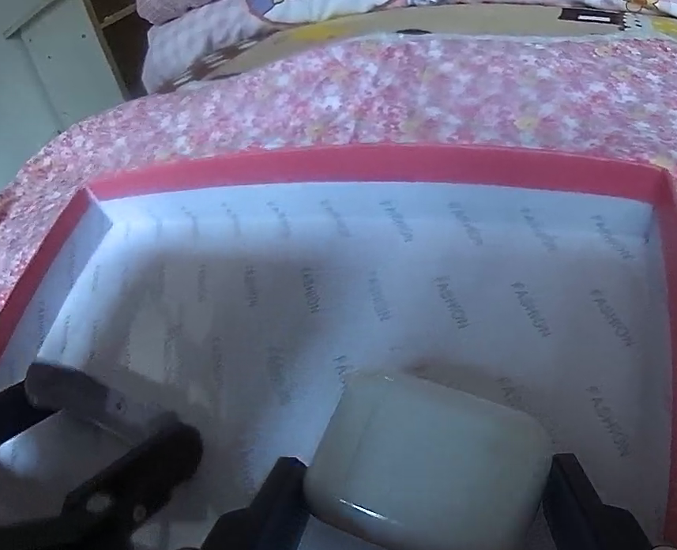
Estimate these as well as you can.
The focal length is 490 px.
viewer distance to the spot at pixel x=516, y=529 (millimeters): 87
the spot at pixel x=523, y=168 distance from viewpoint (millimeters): 153
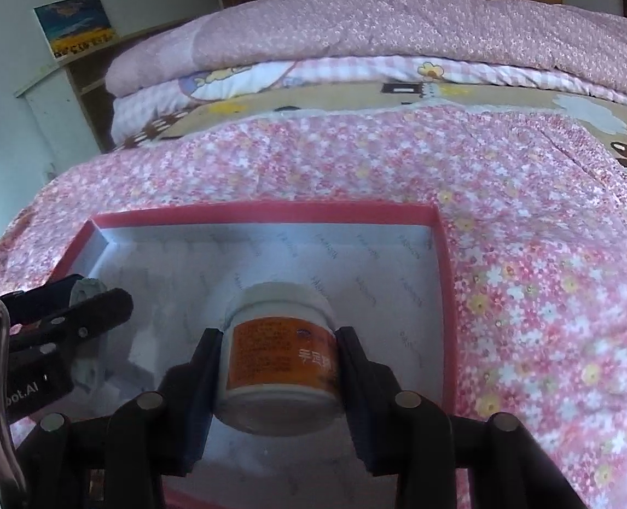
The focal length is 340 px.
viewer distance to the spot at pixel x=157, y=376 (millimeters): 176
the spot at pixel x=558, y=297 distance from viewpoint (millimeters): 166
